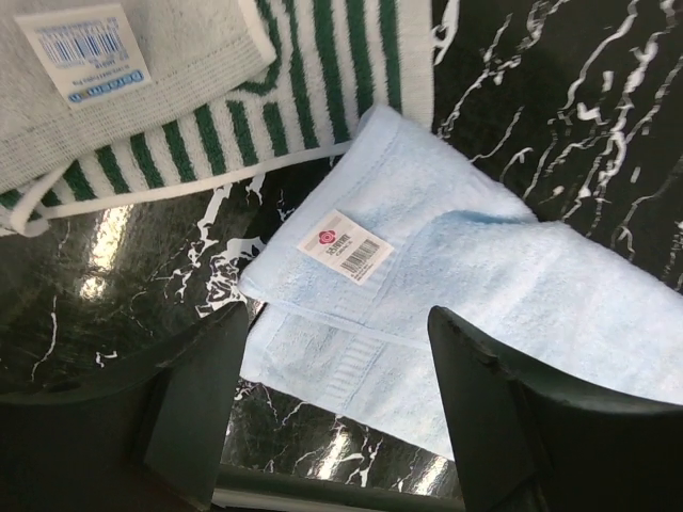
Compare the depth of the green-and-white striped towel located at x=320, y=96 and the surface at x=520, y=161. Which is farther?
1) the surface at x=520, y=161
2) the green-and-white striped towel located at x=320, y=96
1)
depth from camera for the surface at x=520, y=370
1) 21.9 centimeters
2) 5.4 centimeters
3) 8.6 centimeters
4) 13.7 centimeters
3)
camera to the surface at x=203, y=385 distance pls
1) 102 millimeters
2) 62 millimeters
1)
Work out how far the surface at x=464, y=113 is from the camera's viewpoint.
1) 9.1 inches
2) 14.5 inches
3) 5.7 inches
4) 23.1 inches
1)
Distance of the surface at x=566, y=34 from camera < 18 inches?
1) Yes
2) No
1)
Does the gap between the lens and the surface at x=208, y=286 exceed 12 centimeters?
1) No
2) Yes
2)
